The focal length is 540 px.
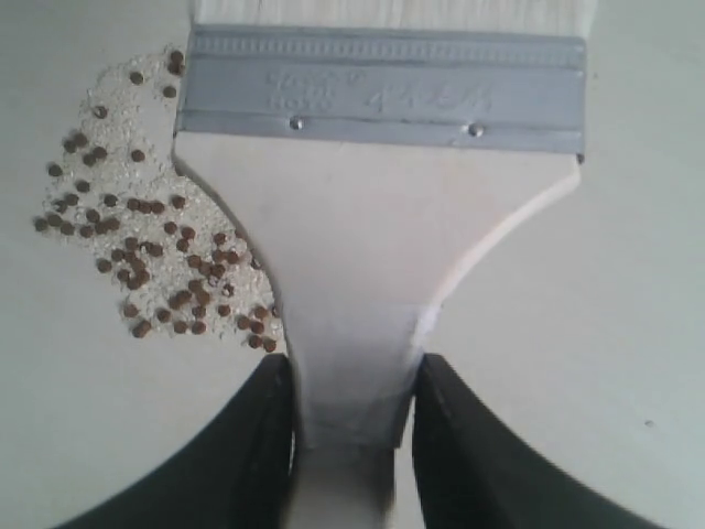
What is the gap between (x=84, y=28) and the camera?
0.354 m

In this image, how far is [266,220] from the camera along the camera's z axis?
105 millimetres

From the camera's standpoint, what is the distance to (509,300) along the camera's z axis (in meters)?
0.314

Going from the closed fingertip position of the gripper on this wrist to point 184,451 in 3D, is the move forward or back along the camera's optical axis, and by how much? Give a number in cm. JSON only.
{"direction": "back", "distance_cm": 4.3}

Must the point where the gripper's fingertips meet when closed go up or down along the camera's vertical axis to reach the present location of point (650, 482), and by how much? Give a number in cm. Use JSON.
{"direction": "down", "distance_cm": 9.7}

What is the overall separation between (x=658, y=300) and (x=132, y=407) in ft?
1.031

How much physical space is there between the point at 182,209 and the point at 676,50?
11.97 inches

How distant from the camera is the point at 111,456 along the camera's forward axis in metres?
0.336

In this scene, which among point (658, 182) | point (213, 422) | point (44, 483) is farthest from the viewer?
point (44, 483)

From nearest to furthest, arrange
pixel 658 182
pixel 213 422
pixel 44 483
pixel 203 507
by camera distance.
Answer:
1. pixel 203 507
2. pixel 213 422
3. pixel 658 182
4. pixel 44 483

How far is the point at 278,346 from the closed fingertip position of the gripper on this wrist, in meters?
0.216

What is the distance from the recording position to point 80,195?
34.8cm

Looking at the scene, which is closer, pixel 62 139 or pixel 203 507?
pixel 203 507

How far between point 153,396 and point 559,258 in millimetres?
255

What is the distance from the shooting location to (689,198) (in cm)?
30.6

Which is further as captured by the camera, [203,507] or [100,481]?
[100,481]

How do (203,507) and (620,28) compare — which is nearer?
(203,507)

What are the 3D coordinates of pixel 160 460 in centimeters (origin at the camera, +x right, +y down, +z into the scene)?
(-11.6, 13.1, 33.2)

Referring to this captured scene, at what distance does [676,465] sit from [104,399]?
1.095 feet

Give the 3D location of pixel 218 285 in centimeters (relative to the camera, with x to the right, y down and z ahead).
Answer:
(-8.1, 2.6, 33.4)

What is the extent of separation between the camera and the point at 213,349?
33.2cm

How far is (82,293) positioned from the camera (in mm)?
343

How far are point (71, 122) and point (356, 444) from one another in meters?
0.328

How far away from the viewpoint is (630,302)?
307 millimetres

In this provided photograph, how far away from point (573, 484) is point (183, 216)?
11.76 inches

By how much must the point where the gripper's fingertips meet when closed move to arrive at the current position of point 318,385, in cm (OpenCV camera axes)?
(-0.8, -0.7, -1.7)

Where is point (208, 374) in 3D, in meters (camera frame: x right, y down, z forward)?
(-0.086, 0.079, 0.332)
